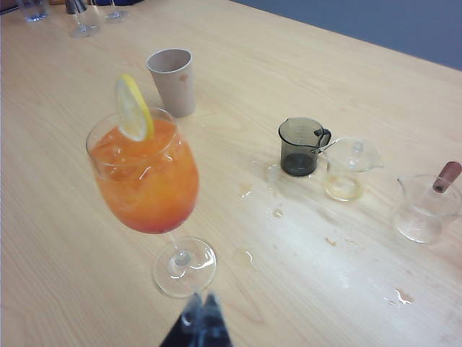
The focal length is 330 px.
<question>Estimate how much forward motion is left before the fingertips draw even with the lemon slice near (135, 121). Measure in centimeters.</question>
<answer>16.4</answer>
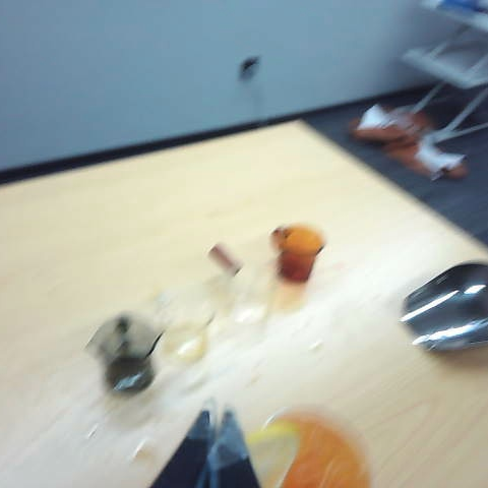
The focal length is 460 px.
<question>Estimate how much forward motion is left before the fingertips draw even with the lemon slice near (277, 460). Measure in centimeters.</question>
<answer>9.2</answer>
